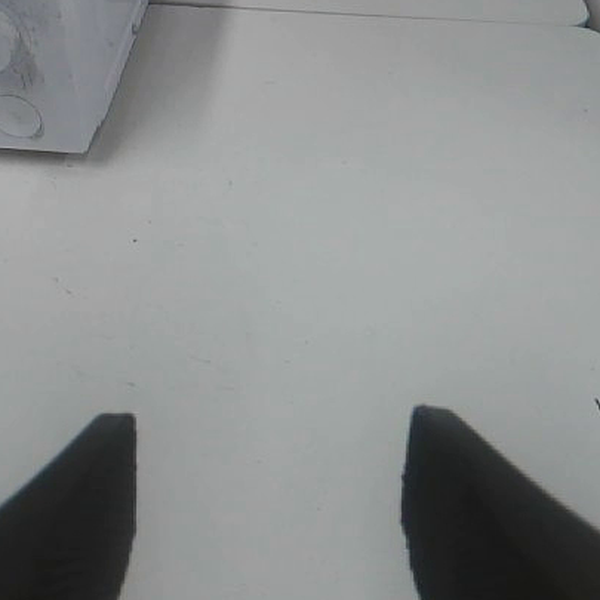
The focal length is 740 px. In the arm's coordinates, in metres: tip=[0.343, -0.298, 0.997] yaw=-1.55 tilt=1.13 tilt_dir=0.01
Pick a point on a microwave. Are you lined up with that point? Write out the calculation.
Microwave: at (76, 33)
Spot straight below the gripper: below the picture
Gap right in the picture ≈ -0.113 m
Gap up in the picture ≈ 0.377 m
Picture right, in the arm's axes = (cos(yaw), sin(yaw)) = (cos(-1.55), sin(-1.55)) = (0.021, -1.000)
Picture up, in the arm's axes = (-sin(yaw), cos(yaw)) = (1.000, 0.021)
Move = gap right * picture right + gap up * picture up = -0.113 * (0.021, -1.000) + 0.377 * (1.000, 0.021) = (0.375, 0.121) m
Goal = tip + move = (0.343, -0.298) + (0.375, 0.121) = (0.718, -0.177) m
Length of the move = sqrt(0.375^2 + 0.121^2) = 0.394 m
Lined up (within 0.02 m)? 0.394 >= 0.02, so no
